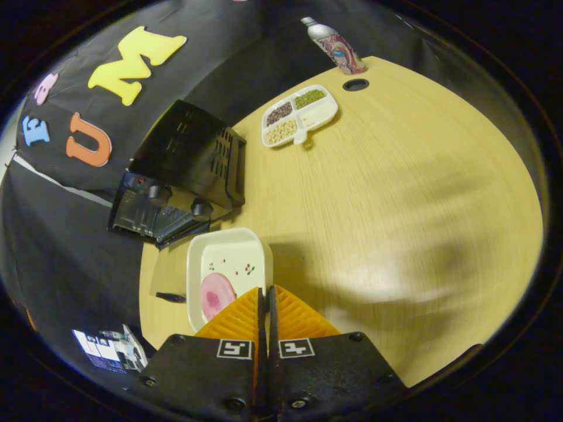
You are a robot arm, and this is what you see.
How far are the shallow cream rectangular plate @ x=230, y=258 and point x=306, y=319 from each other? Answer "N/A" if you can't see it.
It comes to 5.0 in.
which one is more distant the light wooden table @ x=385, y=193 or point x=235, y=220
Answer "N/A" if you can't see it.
Farther: point x=235, y=220
